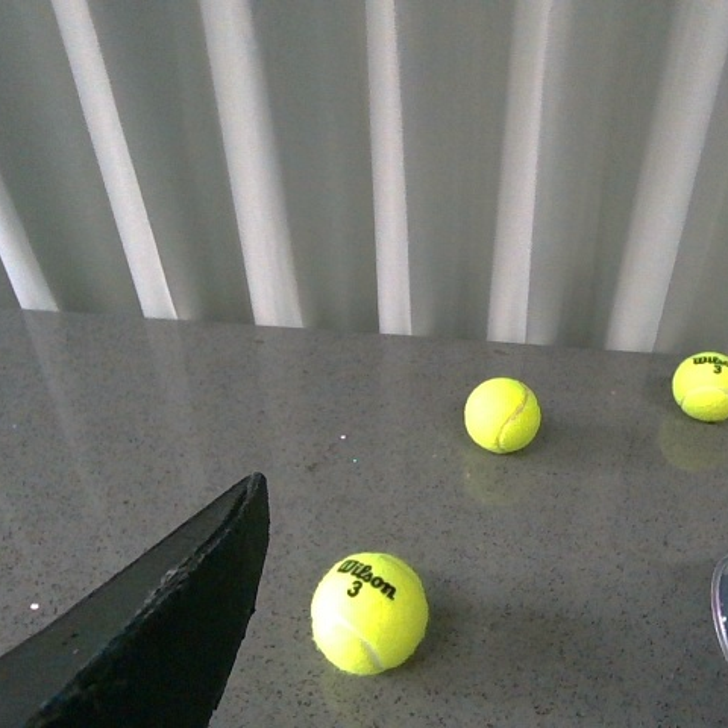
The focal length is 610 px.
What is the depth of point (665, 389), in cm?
65.5
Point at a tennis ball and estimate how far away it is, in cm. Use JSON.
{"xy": [370, 613], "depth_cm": 33.0}
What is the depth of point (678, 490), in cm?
50.9
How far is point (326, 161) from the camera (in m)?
0.64
